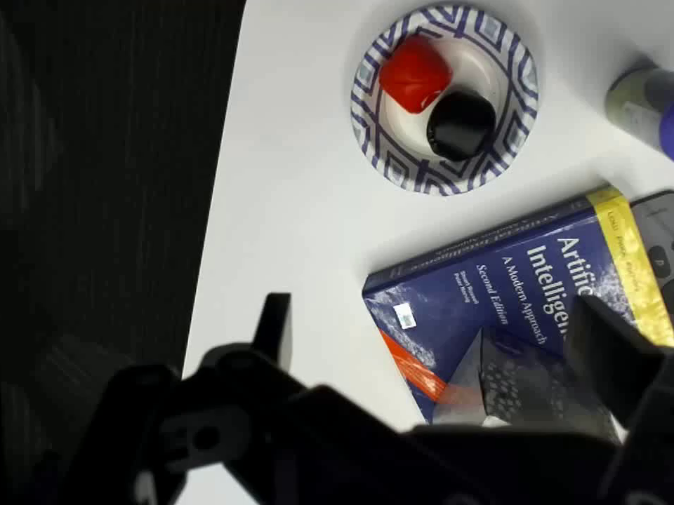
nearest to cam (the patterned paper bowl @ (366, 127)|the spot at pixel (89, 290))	the patterned paper bowl @ (366, 127)
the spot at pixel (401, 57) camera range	1.3 feet
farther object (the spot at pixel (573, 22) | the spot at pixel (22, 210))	the spot at pixel (22, 210)
